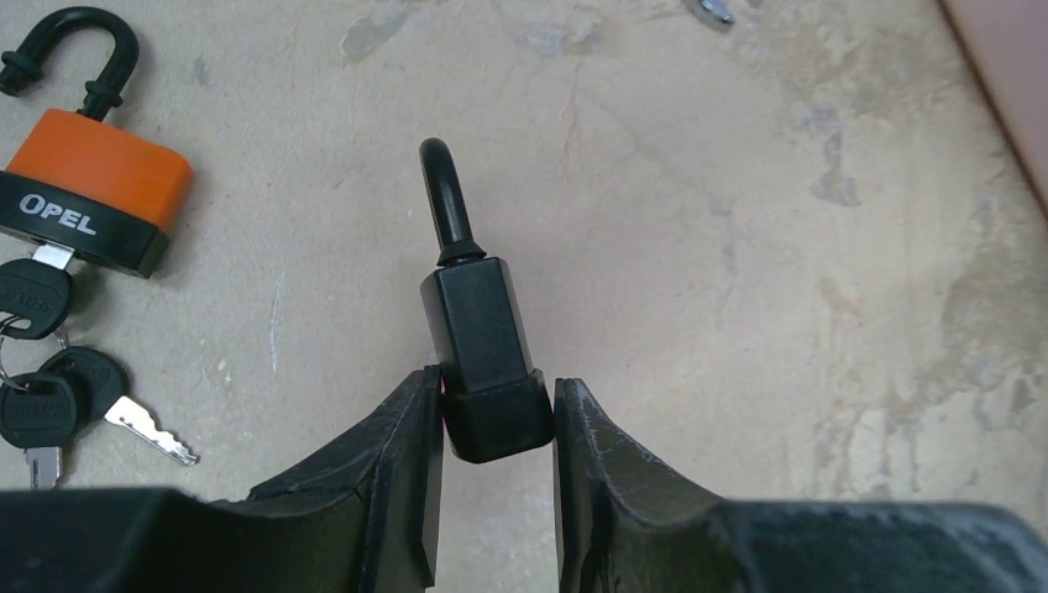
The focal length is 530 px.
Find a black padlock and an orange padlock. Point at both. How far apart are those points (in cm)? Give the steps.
Black padlock: at (480, 334), depth: about 12.6 cm
Orange padlock: at (93, 198), depth: about 16.2 cm
Gap in the image plane: about 12.9 cm
Depth gap = 16.2 - 12.6 = 3.6 cm
Total distance = sqrt(gap in the image plane^2 + depth gap^2) = sqrt(12.9^2 + 3.6^2) = 13.4 cm
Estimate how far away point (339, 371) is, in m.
0.20
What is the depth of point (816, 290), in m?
0.27
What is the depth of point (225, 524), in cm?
3.2
